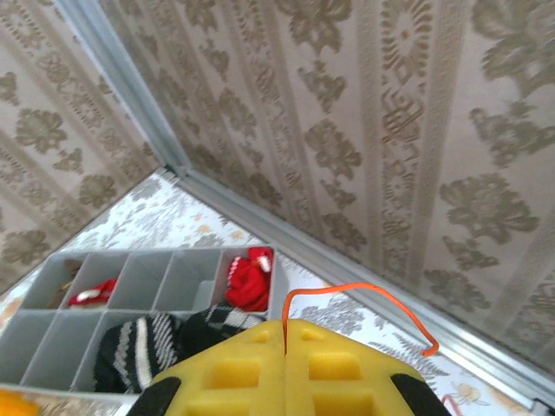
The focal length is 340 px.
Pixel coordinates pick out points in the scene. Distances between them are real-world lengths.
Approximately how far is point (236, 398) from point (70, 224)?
0.642m

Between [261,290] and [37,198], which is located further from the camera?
[37,198]

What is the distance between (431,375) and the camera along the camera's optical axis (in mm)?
325

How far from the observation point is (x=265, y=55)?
11.67 inches

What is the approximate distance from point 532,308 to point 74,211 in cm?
65.4

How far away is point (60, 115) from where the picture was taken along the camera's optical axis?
0.512 m

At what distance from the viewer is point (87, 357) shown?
33.4cm

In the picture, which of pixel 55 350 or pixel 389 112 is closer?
pixel 389 112

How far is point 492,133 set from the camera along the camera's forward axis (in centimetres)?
20.5

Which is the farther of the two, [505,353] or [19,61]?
[19,61]

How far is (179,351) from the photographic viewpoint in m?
0.320

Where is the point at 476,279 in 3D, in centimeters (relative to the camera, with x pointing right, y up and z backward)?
(18.2, -6.7, -31.1)

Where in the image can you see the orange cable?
(355,285)

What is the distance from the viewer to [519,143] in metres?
0.197

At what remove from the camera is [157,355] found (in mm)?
318

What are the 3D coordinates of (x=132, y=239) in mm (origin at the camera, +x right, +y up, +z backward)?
(-233, -50, -533)

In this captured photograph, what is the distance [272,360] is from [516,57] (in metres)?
0.193

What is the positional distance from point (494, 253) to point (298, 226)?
0.914ft
